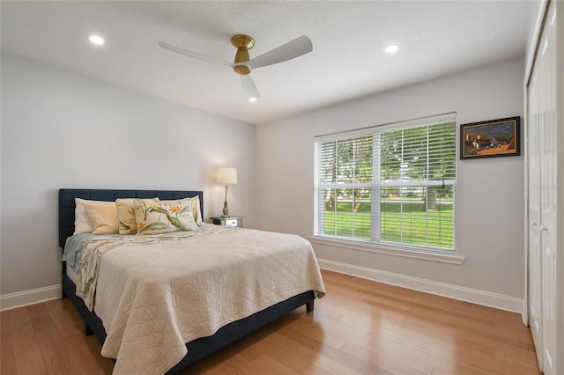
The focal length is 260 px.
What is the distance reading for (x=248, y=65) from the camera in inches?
84.7

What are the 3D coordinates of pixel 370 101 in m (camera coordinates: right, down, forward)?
(1.19, -1.15, 3.48)

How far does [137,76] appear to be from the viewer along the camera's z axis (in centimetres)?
296

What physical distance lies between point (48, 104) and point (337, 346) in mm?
3617

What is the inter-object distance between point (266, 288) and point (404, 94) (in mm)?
2770

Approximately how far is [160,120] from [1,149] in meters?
1.63

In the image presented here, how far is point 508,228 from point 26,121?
487 cm

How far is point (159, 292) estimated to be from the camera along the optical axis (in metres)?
1.41

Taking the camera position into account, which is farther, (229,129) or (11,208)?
(229,129)

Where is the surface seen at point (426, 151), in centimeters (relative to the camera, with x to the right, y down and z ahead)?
(170, -42, 306)

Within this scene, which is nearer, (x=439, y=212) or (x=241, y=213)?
(x=439, y=212)

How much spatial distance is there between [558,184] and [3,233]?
4.12 metres

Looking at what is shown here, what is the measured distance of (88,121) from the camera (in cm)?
300

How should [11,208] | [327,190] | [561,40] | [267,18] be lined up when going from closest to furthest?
1. [561,40]
2. [267,18]
3. [11,208]
4. [327,190]

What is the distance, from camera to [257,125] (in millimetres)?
4965

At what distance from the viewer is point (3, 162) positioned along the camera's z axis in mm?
2479

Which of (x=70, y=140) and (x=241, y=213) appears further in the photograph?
(x=241, y=213)

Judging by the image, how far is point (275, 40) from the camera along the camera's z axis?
2240 mm

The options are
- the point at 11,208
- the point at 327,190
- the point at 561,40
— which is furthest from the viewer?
the point at 327,190

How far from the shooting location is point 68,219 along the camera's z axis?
110 inches

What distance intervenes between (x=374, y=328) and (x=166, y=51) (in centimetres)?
309

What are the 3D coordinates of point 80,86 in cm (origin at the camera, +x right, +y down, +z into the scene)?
(-228, -114, 294)

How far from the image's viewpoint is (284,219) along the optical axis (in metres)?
4.48
